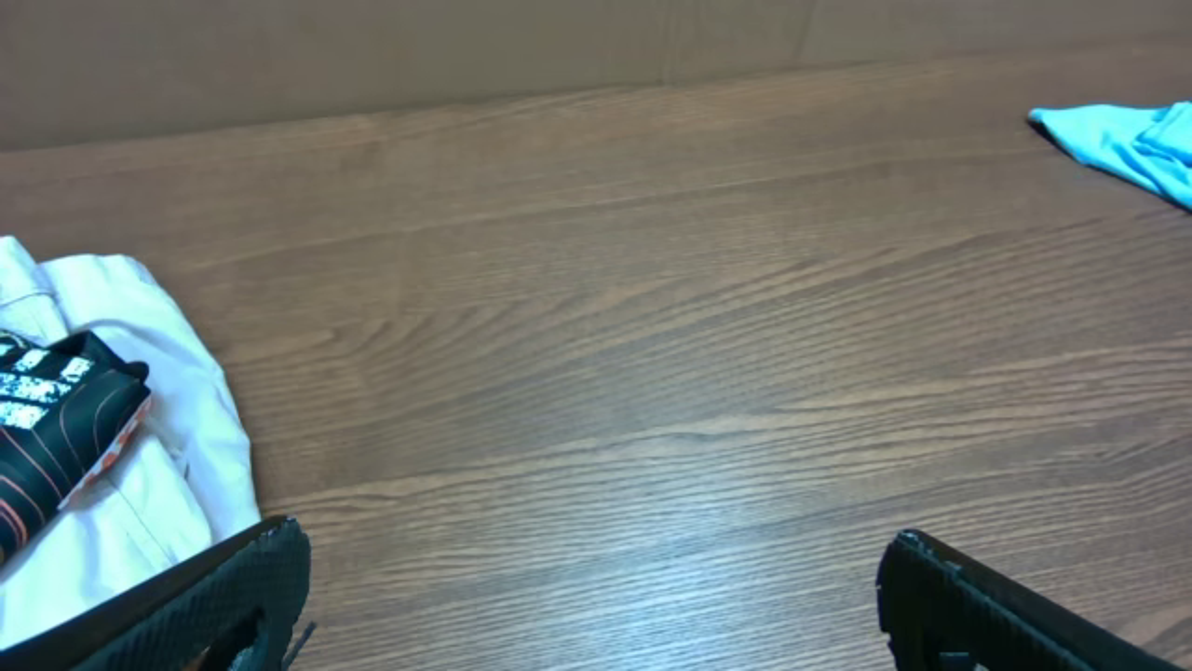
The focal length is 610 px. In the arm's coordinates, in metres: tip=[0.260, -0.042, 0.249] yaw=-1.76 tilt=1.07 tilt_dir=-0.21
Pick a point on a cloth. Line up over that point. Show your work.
Cloth: at (168, 502)
Spot straight below the gripper: below the image
Gap right in the image: about -0.208 m
Gap up in the image: about 0.078 m
Image right, in the arm's axes = (cos(yaw), sin(yaw)) = (cos(-1.76), sin(-1.76)) = (-0.188, -0.982)
Image up, in the arm's axes = (-sin(yaw), cos(yaw)) = (0.982, -0.188)
Move = gap right * image right + gap up * image up = -0.208 * (-0.188, -0.982) + 0.078 * (0.982, -0.188) = (0.116, 0.190) m
Target = tip + move = (0.260, -0.042) + (0.116, 0.190) = (0.376, 0.148) m
Distance to move = sqrt(0.116^2 + 0.190^2) = 0.223 m
Lined up to begin with (within 0.02 m)? 0.223 >= 0.02, so no
